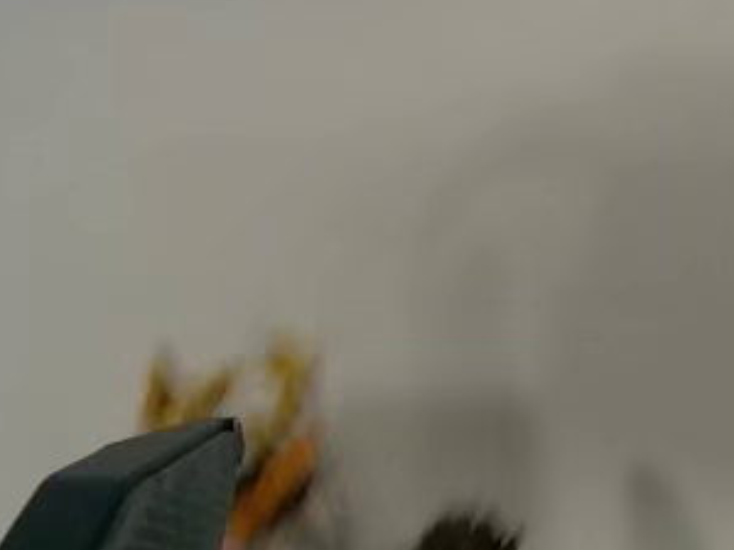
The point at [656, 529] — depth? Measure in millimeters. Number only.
219
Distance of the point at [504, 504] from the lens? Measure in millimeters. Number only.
237
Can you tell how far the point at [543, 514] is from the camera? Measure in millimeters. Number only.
231
